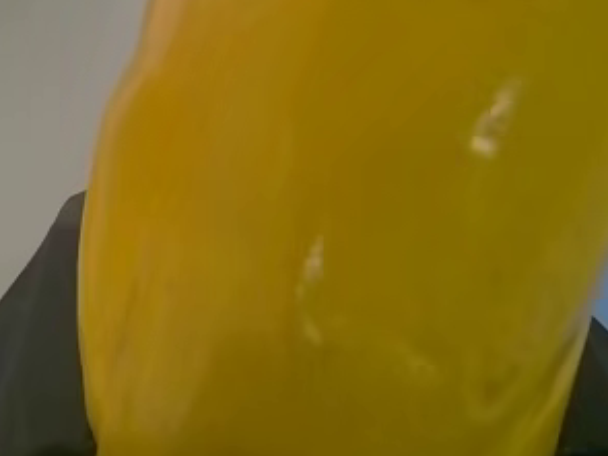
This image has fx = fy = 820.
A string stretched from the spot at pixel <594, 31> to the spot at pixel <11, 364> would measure 5.6 centimeters.
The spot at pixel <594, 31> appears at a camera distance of 7.2 centimeters.
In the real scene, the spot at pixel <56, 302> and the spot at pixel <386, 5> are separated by 3.8 centimeters, point to point.
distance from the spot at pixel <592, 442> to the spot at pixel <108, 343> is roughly 3.8 centimeters
